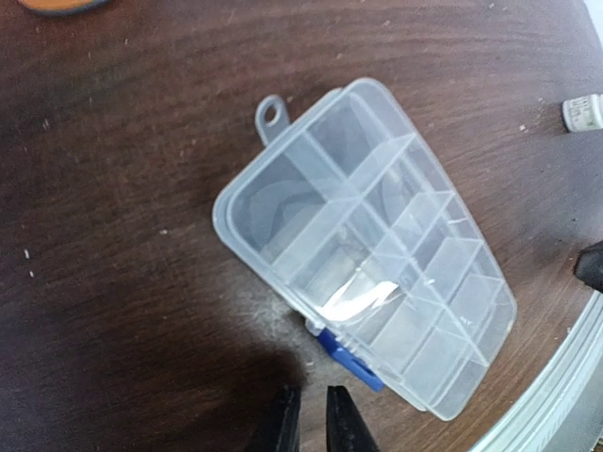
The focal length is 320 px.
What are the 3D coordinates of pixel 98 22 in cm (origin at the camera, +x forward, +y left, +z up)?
(7.0, 6.8, 6.8)

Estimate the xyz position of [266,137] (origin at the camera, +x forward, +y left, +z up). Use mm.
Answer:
(95, 14, 31)

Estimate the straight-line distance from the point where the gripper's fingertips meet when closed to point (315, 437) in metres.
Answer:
0.03

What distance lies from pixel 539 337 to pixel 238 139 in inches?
9.13

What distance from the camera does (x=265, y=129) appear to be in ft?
0.31

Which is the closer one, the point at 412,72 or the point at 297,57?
the point at 297,57

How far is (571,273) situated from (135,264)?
297 millimetres

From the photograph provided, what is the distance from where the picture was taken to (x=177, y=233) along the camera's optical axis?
8.6 cm

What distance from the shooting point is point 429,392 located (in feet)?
0.34

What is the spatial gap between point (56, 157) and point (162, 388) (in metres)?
0.08

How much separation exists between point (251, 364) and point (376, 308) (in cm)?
4.8

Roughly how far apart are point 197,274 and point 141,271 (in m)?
0.02

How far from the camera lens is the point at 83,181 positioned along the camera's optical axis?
0.07 meters

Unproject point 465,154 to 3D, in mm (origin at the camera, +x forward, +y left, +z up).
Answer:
(135, -74, 38)

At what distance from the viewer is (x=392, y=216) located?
0.11 meters

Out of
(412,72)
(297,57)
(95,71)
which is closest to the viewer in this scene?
(95,71)

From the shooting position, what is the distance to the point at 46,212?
0.225 feet

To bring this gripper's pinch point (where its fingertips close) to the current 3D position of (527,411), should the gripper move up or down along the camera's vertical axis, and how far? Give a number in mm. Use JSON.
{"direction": "down", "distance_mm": 87}

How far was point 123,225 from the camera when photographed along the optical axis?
0.260 feet

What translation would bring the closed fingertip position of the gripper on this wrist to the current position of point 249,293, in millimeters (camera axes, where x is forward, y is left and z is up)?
(2, 20, 35)

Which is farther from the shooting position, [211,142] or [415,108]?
[415,108]

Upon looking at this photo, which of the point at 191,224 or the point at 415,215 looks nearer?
the point at 191,224

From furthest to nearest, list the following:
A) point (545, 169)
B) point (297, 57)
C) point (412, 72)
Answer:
point (545, 169) → point (412, 72) → point (297, 57)

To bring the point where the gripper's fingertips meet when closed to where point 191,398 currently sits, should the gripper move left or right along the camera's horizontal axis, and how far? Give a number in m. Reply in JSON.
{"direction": "left", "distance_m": 0.039}

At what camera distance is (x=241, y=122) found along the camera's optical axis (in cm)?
9.2

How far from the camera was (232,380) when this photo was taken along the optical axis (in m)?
0.09
